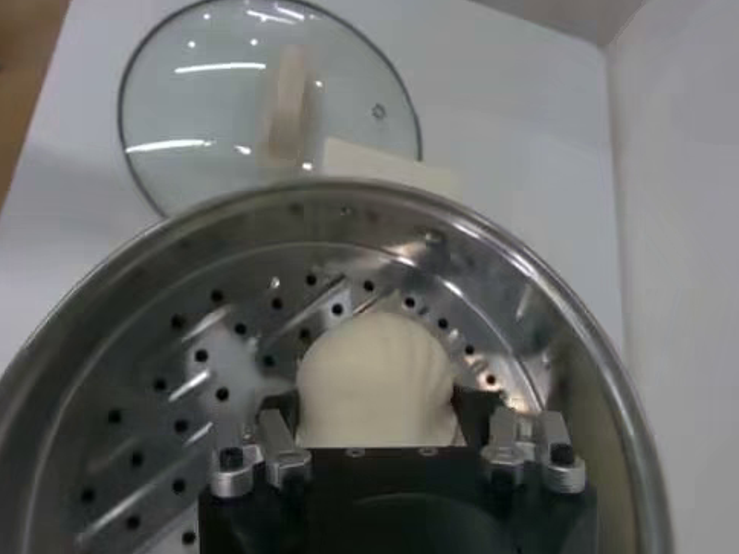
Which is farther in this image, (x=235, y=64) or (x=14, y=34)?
(x=14, y=34)

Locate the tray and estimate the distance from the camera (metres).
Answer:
(171, 392), 0.249 metres

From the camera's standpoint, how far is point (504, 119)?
0.551 m

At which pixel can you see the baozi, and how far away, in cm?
(376, 377), 23.1 cm

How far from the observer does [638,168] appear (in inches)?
22.29

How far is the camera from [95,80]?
1.454 feet

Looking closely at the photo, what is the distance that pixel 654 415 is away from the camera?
49.1 cm

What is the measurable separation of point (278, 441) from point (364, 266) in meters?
0.146

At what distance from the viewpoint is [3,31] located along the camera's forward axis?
1185mm

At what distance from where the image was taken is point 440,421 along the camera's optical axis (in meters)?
0.233

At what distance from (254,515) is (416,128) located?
445 millimetres

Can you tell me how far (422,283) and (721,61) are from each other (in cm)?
43.2

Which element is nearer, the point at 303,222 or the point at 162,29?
the point at 303,222

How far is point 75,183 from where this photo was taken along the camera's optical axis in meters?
0.412

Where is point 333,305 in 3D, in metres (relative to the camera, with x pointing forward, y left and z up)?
(0.288, 0.021, -0.017)

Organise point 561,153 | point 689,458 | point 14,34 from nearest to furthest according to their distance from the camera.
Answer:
point 689,458, point 561,153, point 14,34

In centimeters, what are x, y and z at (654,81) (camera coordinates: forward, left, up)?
(57.2, -31.8, 21.8)

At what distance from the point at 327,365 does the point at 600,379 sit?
0.139 metres

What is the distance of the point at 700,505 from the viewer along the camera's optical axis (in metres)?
0.439
